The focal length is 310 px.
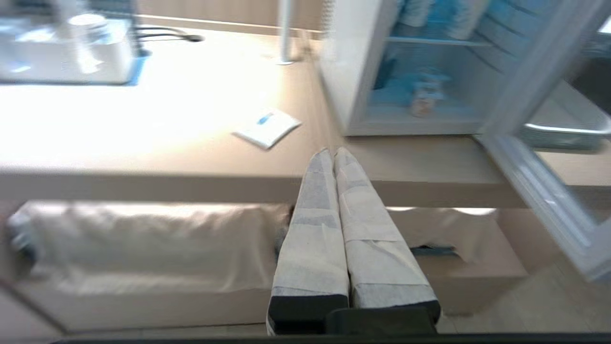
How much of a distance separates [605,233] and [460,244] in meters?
0.57

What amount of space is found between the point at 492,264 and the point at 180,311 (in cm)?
112.4

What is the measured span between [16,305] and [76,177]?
2.168 ft

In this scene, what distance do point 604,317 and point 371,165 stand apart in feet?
5.66

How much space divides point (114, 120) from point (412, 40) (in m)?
0.66

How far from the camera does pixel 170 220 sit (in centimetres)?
88.8

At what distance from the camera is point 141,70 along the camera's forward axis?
825mm

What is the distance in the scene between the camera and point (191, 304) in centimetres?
101.8

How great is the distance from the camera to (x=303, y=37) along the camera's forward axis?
1.05 meters

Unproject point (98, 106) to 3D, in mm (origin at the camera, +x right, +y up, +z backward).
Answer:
(-461, 156, -697)

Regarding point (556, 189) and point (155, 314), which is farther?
point (155, 314)

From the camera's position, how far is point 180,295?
37.84 inches

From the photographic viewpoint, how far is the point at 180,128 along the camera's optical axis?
67.6 centimetres

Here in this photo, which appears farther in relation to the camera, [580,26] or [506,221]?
[506,221]

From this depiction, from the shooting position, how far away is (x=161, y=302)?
0.99 meters

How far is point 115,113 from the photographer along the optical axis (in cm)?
68.5

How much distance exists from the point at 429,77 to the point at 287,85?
0.36 m

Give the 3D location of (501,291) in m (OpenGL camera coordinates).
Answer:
(0.783, -0.454, -1.214)

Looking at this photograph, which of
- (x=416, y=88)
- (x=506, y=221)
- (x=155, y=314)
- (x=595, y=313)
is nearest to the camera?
(x=416, y=88)

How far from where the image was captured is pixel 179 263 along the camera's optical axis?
0.95 metres

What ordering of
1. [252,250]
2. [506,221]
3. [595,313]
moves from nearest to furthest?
[252,250], [506,221], [595,313]

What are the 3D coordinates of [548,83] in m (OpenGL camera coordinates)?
(0.475, 0.179, -0.593)

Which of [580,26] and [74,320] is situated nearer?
[580,26]
